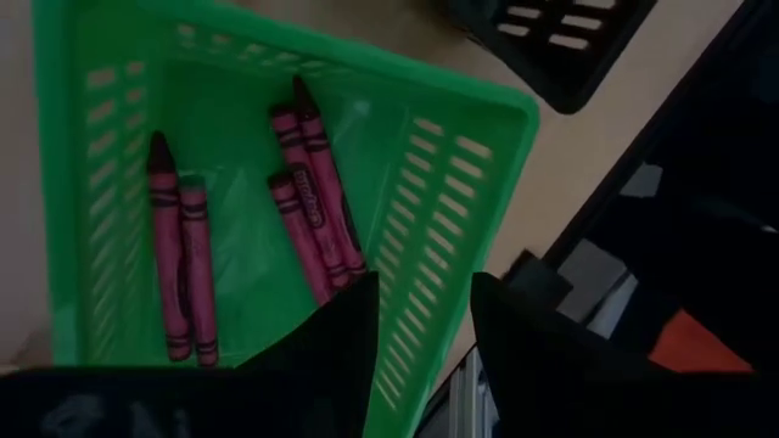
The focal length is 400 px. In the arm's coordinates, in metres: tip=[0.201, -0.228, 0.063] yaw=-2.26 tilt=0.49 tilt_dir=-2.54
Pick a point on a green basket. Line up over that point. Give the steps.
Green basket: pixel (179, 67)
Spot straight below the gripper: (349, 209)
Offset right in the picture ≈ -0.049 m
Offset up in the picture ≈ 0.055 m
Picture right, in the arm's axes = (cos(yaw), sin(yaw)) = (cos(-2.26), sin(-2.26)) = (-0.636, -0.772)
Picture up, in the arm's axes = (-sin(yaw), cos(yaw)) = (0.772, -0.636)
Move = offset right · picture right + offset up · picture up = -0.049 · (-0.636, -0.772) + 0.055 · (0.772, -0.636) = (0.074, 0.003) m
Goal = tip + move = (0.201, -0.228) + (0.074, 0.003) = (0.275, -0.225) m
Length of the move = √(0.074² + 0.003²) = 0.074 m
Lined up before moving (within 0.02 m)? 0.074 ≥ 0.02, so no
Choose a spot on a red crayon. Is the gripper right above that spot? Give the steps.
Red crayon: pixel (161, 166)
Spot straight below the gripper: (349, 209)
Offset right in the picture ≈ -0.061 m
Offset up in the picture ≈ 0.026 m
Picture right, in the arm's axes = (cos(yaw), sin(yaw)) = (cos(-2.26), sin(-2.26)) = (-0.636, -0.772)
Picture up, in the arm's axes = (-sin(yaw), cos(yaw)) = (0.772, -0.636)
Move = offset right · picture right + offset up · picture up = -0.061 · (-0.636, -0.772) + 0.026 · (0.772, -0.636) = (0.059, 0.031) m
Goal = tip + move = (0.201, -0.228) + (0.059, 0.031) = (0.260, -0.197) m
Length of the move = √(0.059² + 0.031²) = 0.067 m
Lined up (within 0.02 m)? 0.067 ≥ 0.02, so no
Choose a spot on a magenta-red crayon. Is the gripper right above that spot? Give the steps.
Magenta-red crayon: pixel (280, 181)
Spot straight below the gripper: (349, 209)
Offset right in the picture ≈ -0.025 m
Offset up in the picture ≈ 0.016 m
Picture right, in the arm's axes = (cos(yaw), sin(yaw)) = (cos(-2.26), sin(-2.26)) = (-0.636, -0.772)
Picture up, in the arm's axes = (-sin(yaw), cos(yaw)) = (0.772, -0.636)
Move = offset right · picture right + offset up · picture up = -0.025 · (-0.636, -0.772) + 0.016 · (0.772, -0.636) = (0.028, 0.009) m
Goal = tip + move = (0.201, -0.228) + (0.028, 0.009) = (0.229, -0.219) m
Length of the move = √(0.028² + 0.009²) = 0.029 m
Lined up (within 0.02 m)? 0.029 ≥ 0.02, so no
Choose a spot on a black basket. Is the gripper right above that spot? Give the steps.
Black basket: pixel (558, 40)
Spot straight below the gripper: (349, 209)
Offset right in the picture ≈ 0.071 m
Offset up in the picture ≈ 0.061 m
Picture right, in the arm's axes = (cos(yaw), sin(yaw)) = (cos(-2.26), sin(-2.26)) = (-0.636, -0.772)
Picture up, in the arm's axes = (-sin(yaw), cos(yaw)) = (0.772, -0.636)
Move = offset right · picture right + offset up · picture up = 0.071 · (-0.636, -0.772) + 0.061 · (0.772, -0.636) = (0.002, -0.094) m
Goal = tip + move = (0.201, -0.228) + (0.002, -0.094) = (0.203, -0.322) m
Length of the move = √(0.002² + (-0.094)²) = 0.094 m
Lined up (within 0.02 m)? 0.094 ≥ 0.02, so no
